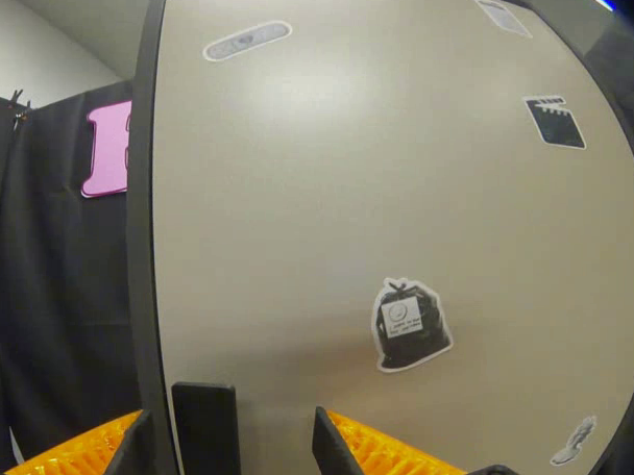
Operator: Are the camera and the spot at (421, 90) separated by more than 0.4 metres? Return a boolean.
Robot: false
